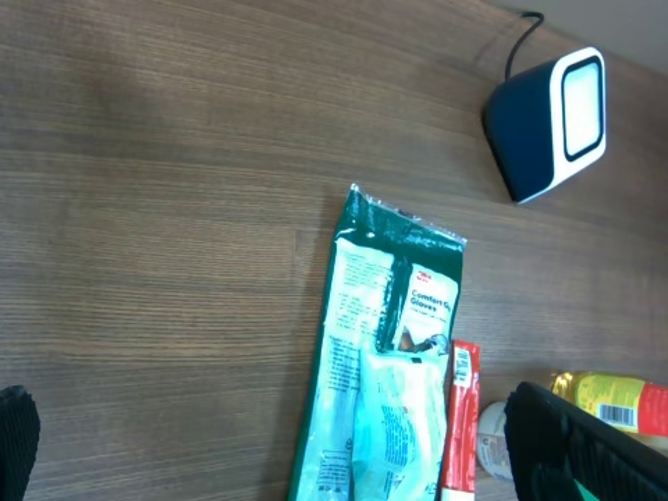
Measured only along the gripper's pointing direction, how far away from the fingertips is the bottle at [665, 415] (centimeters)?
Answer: The axial distance from the jaws to the bottle at [665, 415] is 19.5 cm.
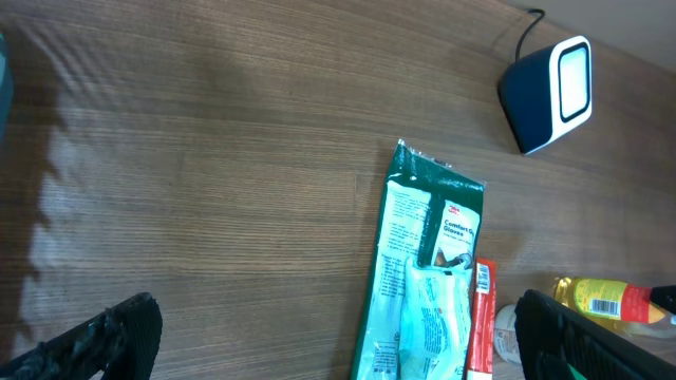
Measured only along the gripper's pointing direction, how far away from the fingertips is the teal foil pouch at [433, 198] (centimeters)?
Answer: The axial distance from the jaws to the teal foil pouch at [433, 198] is 25.9 cm.
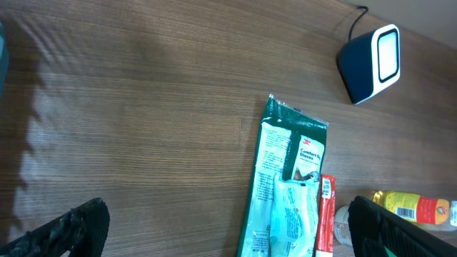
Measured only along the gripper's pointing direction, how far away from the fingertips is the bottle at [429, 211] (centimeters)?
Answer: The axial distance from the jaws to the bottle at [429, 211] is 19.8 cm.
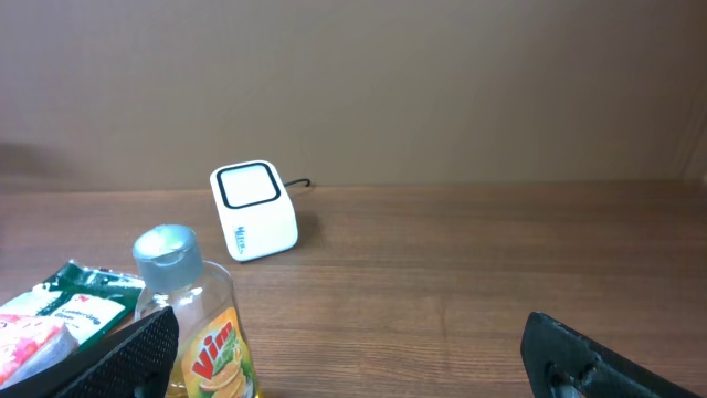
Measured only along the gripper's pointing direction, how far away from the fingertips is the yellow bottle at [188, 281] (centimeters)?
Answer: The axial distance from the jaws to the yellow bottle at [188, 281] is 8.2 cm.
